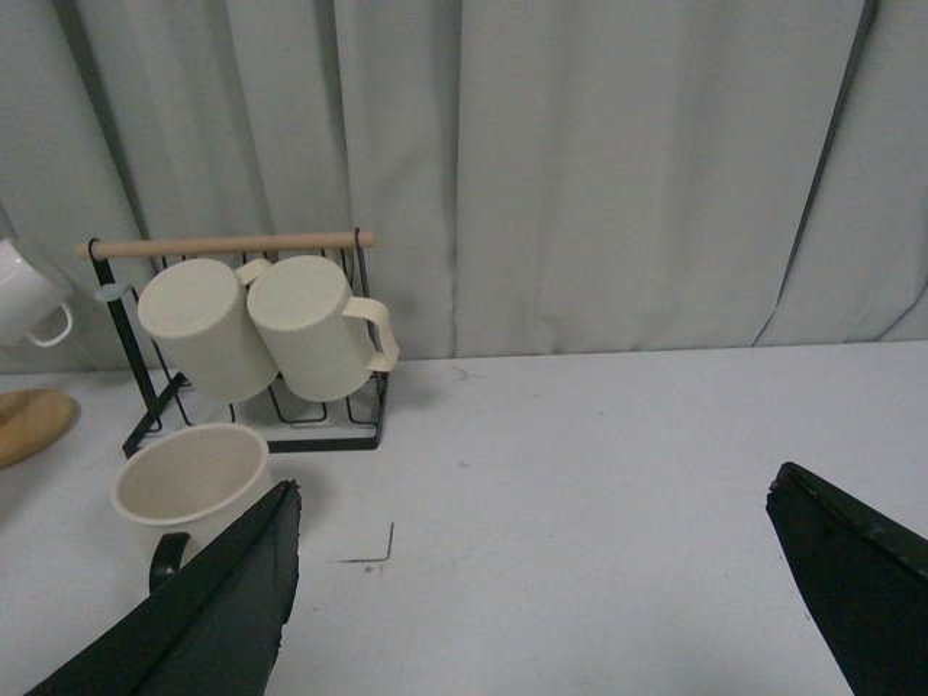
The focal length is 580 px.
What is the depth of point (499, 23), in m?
0.439
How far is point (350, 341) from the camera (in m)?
0.444
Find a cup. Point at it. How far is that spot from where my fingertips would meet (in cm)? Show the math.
Where the fingertips would meet: pixel (510, 484), depth ≈ 10.0 cm
Cup: pixel (308, 315), depth ≈ 41.2 cm
Forward = object depth - fingertip depth = 41.2 - 10.0 = 31.2 cm
Right of the fingertips ≈ -11.9 cm
Down from the fingertips ≈ -5.1 cm
Distance = √(forward² + right² + down²) = √(31.2² + (-11.9)² + (-5.1)²) = 33.8 cm
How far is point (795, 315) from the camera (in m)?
0.619
